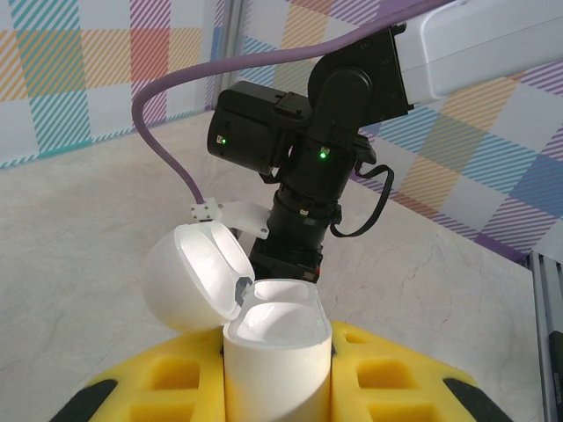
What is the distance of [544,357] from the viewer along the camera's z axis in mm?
430

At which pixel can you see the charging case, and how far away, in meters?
(277, 352), 0.057 meters

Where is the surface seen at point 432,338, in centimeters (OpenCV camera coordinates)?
(18.8, 15.2, 41.2)

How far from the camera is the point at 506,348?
0.426m

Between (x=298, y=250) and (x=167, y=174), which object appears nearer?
(x=298, y=250)

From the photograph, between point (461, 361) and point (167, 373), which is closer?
point (167, 373)

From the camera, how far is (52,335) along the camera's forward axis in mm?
309

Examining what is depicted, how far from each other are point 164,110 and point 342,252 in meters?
0.481

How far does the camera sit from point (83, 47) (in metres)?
0.514

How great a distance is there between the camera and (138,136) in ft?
2.043

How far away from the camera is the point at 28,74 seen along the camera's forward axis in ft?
1.538

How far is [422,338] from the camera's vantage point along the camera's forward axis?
1.341 feet

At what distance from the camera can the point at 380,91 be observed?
0.774 ft

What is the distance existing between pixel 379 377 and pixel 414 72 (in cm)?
21.5

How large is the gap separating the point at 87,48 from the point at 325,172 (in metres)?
0.459

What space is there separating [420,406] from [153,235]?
16.75 inches

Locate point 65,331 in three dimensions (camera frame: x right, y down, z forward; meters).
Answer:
(-0.194, 0.110, 0.315)

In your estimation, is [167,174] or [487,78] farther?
[167,174]
